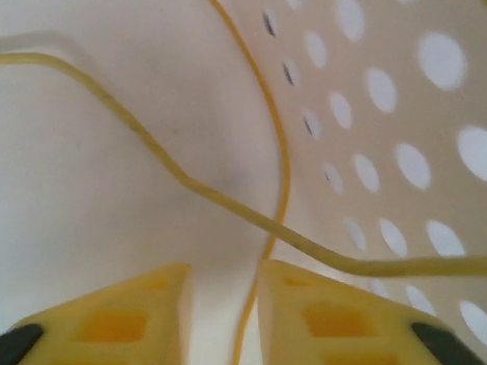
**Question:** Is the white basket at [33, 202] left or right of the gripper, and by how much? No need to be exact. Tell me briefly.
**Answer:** 5 cm to the left, roughly.

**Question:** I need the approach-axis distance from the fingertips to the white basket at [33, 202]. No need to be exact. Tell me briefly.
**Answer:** I'd say 2 cm.

